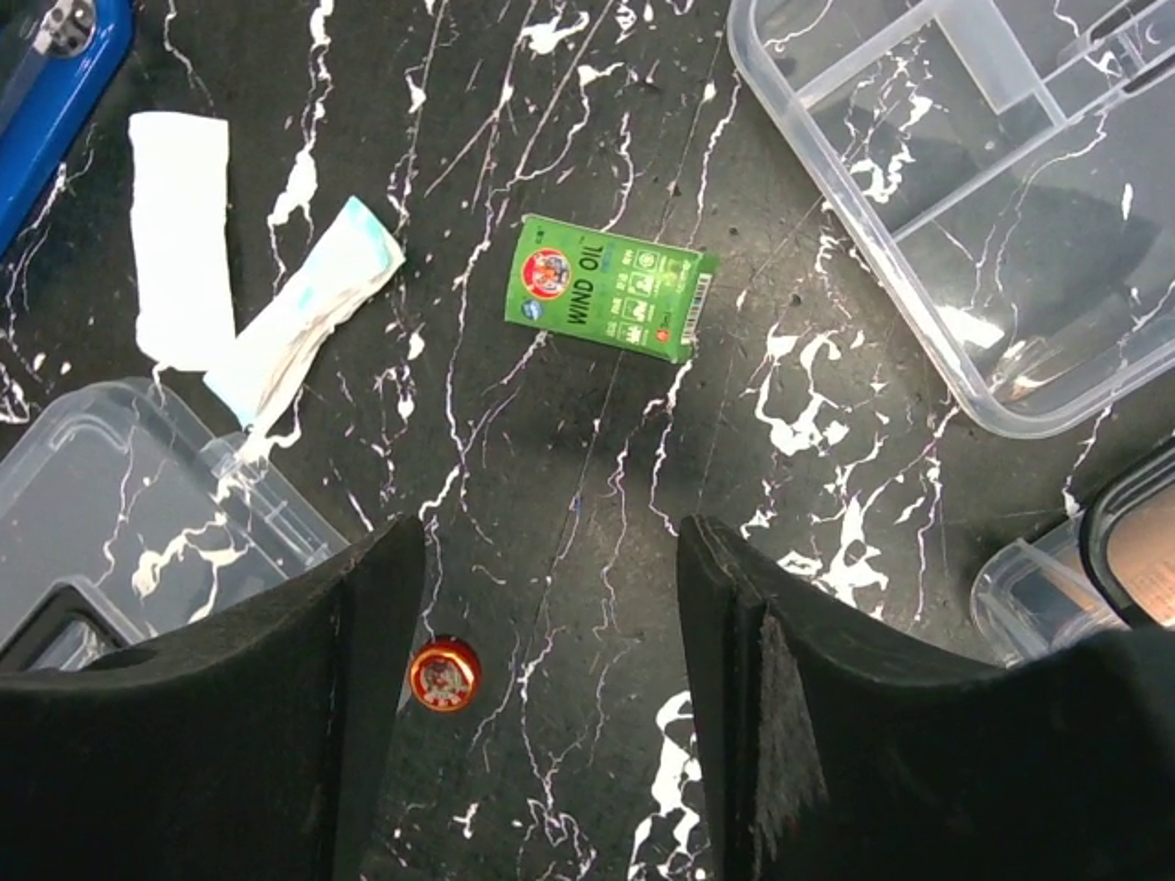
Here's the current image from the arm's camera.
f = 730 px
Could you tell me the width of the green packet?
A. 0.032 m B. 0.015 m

A

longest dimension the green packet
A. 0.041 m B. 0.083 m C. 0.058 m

C

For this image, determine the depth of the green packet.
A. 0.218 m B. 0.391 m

A

